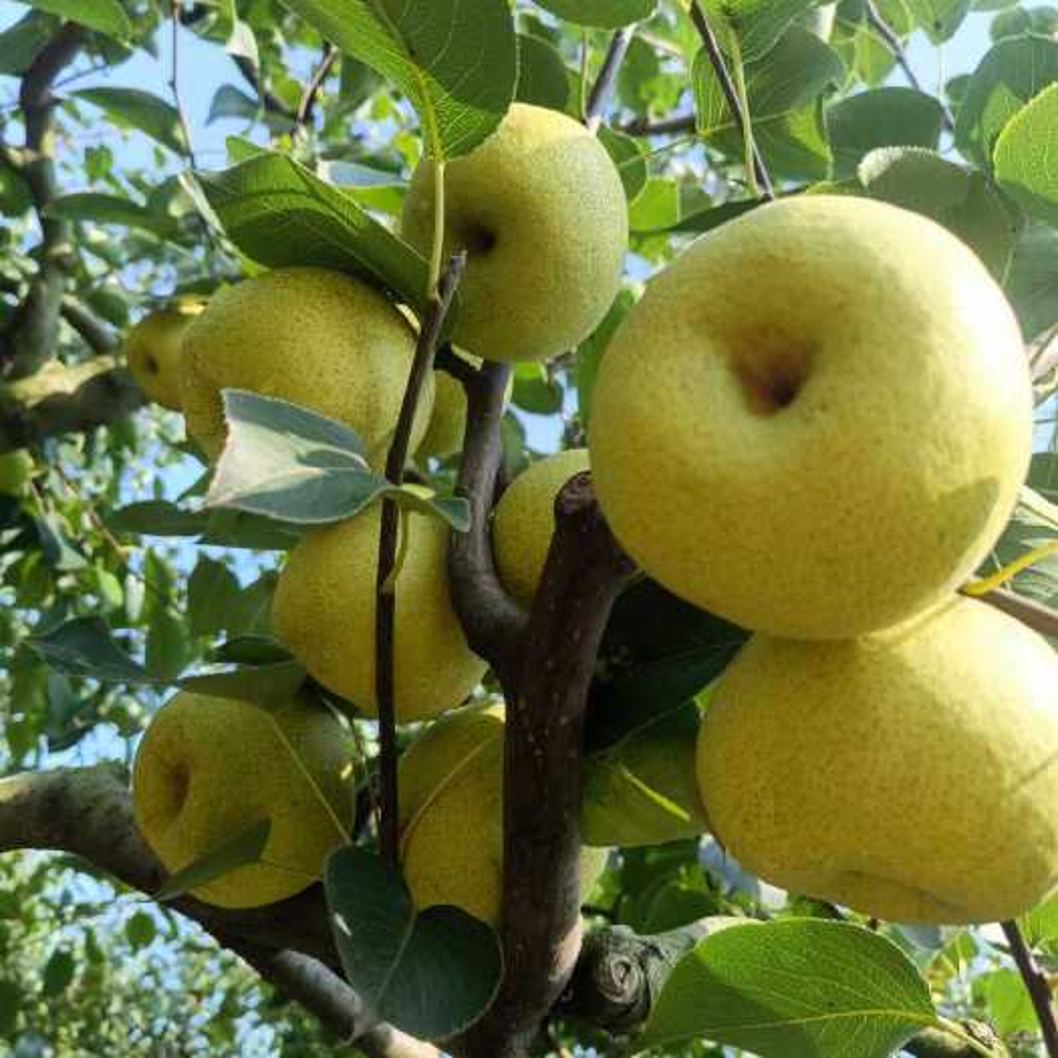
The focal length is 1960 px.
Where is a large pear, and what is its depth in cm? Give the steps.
Pixel: (815, 418)
Edges: (649, 571), (980, 265)
Size in the image = √((980 − 649)² + (571 − 265)²) = 451 px
Actual size ≈ 10.5 cm
Distance from the camera = focal length × actual size ÷ size in the image = 1960 × 10.5 ÷ 451 = 45.6 cm
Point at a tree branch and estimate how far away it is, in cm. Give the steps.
Pixel: (551, 772)
Edges: (514, 1054), (587, 474)
Size in the image = √((587 − 514)² + (1054 − 474)²) = 585 px
Actual size ≈ 16.6 cm
Distance from the camera = focal length × actual size ÷ size in the image = 1960 × 16.6 ÷ 585 = 55.6 cm
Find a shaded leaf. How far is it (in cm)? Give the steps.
Pixel: (795, 992)
Edges: (659, 994), (928, 992)
Size in the image = √((928 − 659)² + (994 − 992)²) = 269 px
Actual size ≈ 7.8 cm
Distance from the camera = focal length × actual size ÷ size in the image = 1960 × 7.8 ÷ 269 = 56.8 cm
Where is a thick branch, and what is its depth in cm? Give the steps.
Pixel: (476, 545)
Edges: (476, 371), (504, 686)
Size in the image = √((504 − 476)² + (686 − 371)²) = 316 px
Actual size ≈ 9.7 cm
Distance from the camera = focal length × actual size ÷ size in the image = 1960 × 9.7 ÷ 316 = 60.2 cm
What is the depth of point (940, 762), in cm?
48.4
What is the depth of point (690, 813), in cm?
56.8
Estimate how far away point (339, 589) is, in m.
0.603
